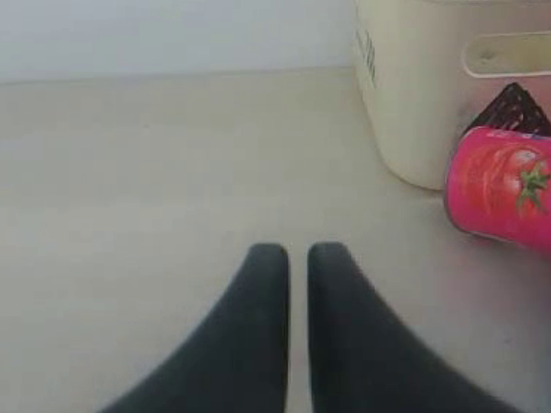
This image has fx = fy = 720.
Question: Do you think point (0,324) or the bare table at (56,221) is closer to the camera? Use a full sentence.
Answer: Between point (0,324) and the bare table at (56,221), the one more in the foreground is point (0,324).

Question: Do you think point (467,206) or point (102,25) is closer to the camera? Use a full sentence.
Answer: Between point (467,206) and point (102,25), the one more in the foreground is point (467,206).

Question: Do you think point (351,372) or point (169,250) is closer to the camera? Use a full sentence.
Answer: Between point (351,372) and point (169,250), the one more in the foreground is point (351,372).

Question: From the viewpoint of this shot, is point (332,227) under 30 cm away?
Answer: No.

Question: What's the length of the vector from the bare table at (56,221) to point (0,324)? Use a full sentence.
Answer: The straight-line distance between the bare table at (56,221) and point (0,324) is 9.4 cm.

